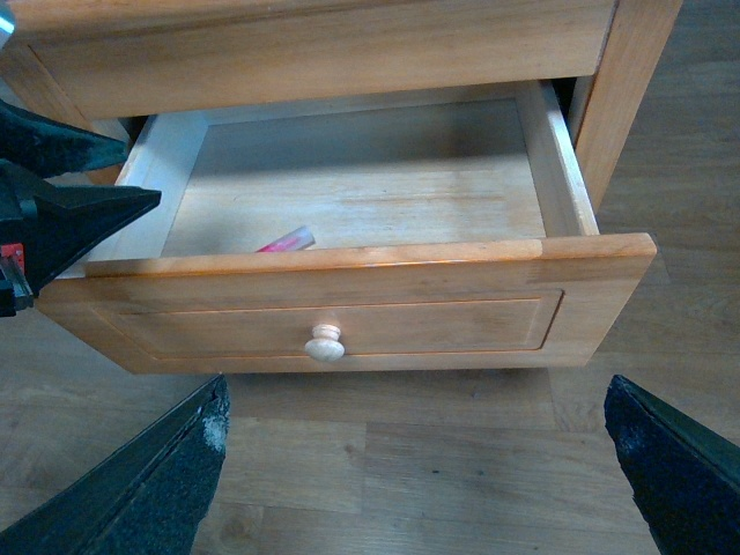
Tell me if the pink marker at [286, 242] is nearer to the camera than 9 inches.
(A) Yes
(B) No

B

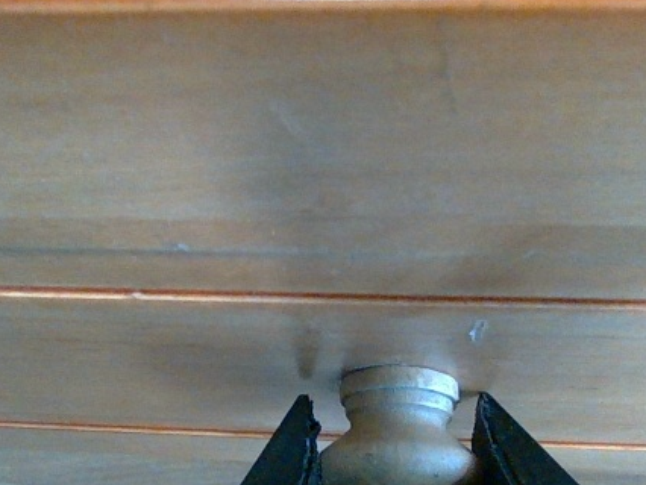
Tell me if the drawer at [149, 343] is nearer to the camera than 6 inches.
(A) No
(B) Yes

B

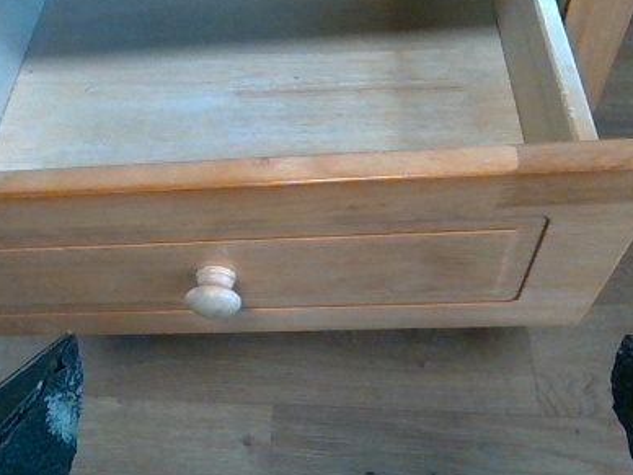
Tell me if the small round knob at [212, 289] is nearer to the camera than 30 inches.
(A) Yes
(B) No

A

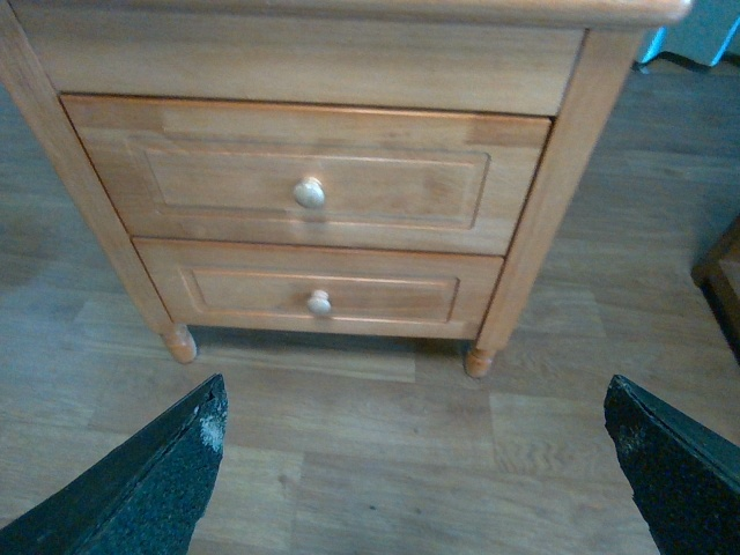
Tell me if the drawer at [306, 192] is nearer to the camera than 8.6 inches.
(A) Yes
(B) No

B

